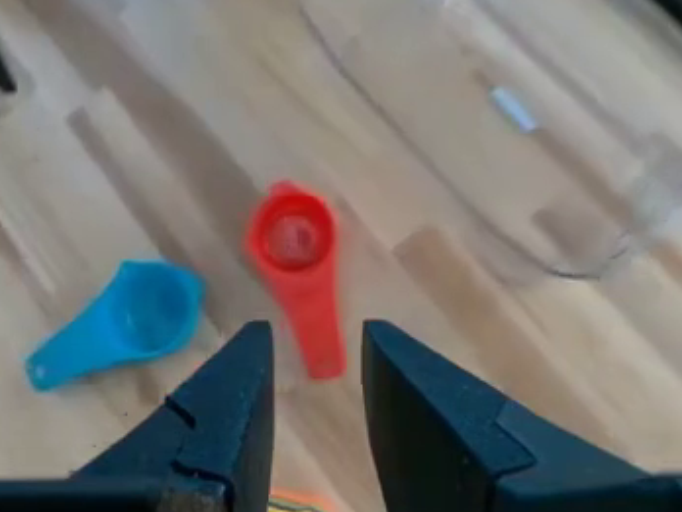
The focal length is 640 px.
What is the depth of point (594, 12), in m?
0.479
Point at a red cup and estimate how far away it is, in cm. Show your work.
Position in the image: (289, 238)
Endpoints: (286, 182), (299, 345)
Size in the image = sqrt((299 - 286)^2 + (345 - 182)^2) = 164 px
Real size ≈ 11.3 cm
Depth = focal length * real size / size in the image = 640 * 11.3 / 164 = 44.1 cm
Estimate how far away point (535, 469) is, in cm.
5.9
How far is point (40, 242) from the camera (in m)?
0.497
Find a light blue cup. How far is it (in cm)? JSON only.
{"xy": [132, 326], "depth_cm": 45.3}
